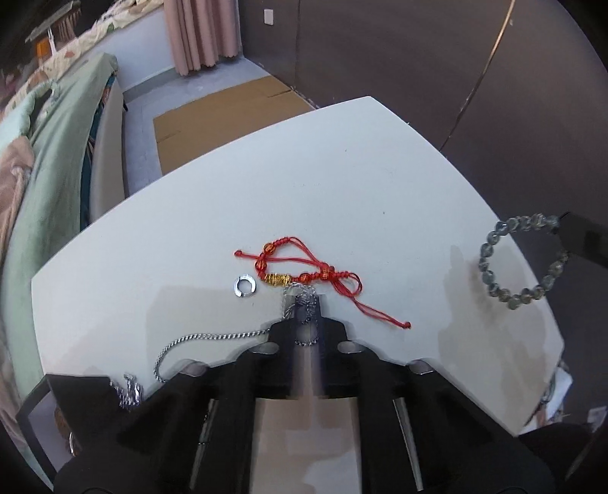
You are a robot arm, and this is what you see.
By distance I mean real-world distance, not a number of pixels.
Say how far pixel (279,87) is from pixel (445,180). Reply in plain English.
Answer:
My estimate is 110.6cm.
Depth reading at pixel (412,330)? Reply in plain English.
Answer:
It's 12.7cm away.
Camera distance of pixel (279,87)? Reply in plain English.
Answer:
Around 97.5cm.
